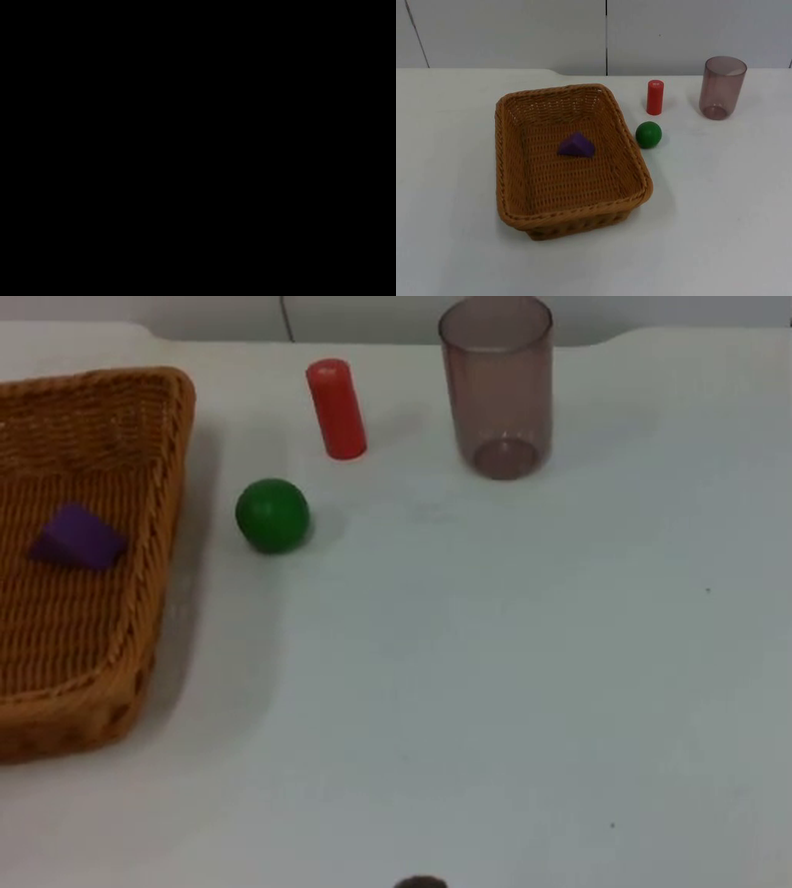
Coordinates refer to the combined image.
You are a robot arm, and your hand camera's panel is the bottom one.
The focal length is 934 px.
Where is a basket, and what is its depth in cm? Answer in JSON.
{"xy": [161, 526], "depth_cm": 52.5}
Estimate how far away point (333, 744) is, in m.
0.49
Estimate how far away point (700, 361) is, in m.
0.71
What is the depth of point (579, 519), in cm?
59.7
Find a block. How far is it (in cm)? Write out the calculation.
Location: (82, 540)
Opposite edges: (65, 566), (99, 518)
Size in pixels = √((99 − 65)² + (566 − 518)²) = 59 px
True size ≈ 3.5 cm
Depth = focal length × true size / size in pixels = 934 × 3.5 / 59 = 55.4 cm
